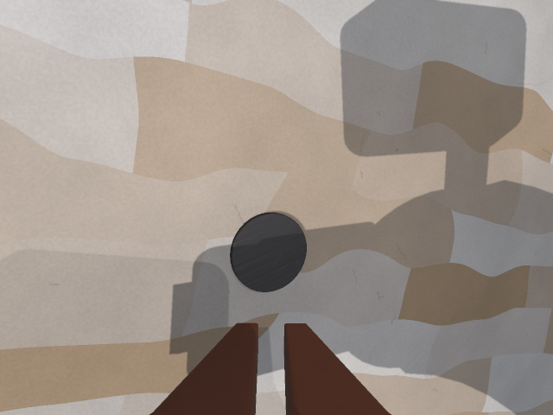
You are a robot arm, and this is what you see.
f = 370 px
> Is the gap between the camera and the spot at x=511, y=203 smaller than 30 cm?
Yes
